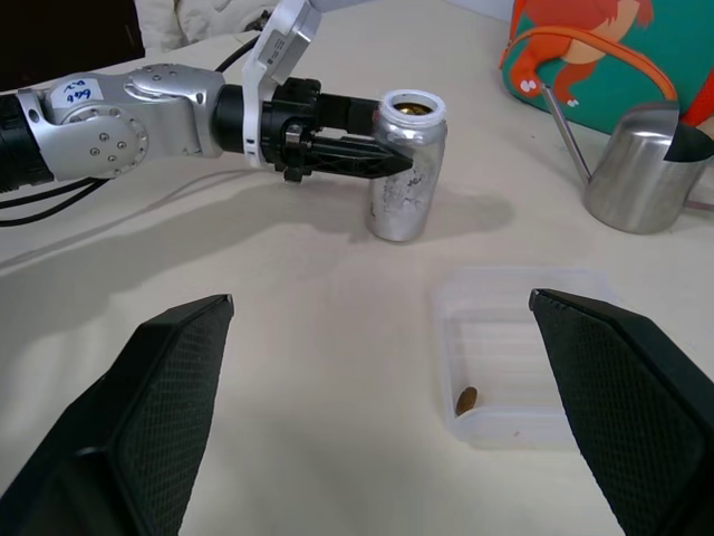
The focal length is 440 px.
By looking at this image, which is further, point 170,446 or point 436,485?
point 436,485

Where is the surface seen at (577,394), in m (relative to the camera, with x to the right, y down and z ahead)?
(0.045, 0.026, 0.083)

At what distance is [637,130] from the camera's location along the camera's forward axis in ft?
1.08

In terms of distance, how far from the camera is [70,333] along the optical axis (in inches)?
11.86

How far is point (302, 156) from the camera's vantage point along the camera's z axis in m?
0.29

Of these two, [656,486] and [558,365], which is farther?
[558,365]

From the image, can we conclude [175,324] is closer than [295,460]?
Yes

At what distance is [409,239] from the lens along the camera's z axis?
1.163 feet

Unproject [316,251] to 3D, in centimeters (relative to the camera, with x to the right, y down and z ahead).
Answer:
(-2.3, -0.7, 34.9)

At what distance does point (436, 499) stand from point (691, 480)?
0.611 feet

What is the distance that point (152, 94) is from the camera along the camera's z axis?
0.912ft

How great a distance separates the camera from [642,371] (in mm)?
65

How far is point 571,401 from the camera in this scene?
0.09 m

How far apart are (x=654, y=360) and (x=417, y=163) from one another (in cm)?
24.8

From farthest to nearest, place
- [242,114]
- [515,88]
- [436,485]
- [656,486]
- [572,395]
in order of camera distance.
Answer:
[515,88] → [242,114] → [436,485] → [572,395] → [656,486]

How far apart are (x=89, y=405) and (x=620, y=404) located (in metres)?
0.08

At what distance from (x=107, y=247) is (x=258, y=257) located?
5.00 inches

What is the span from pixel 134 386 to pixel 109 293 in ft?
0.98

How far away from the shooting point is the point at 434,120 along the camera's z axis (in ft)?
0.94

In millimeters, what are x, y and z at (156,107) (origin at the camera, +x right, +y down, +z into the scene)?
(-120, -98, 279)

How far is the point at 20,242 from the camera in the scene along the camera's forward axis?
14.26 inches

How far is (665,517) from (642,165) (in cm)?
34.9

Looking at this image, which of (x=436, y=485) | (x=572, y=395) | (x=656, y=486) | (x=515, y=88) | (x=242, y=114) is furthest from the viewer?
(x=515, y=88)
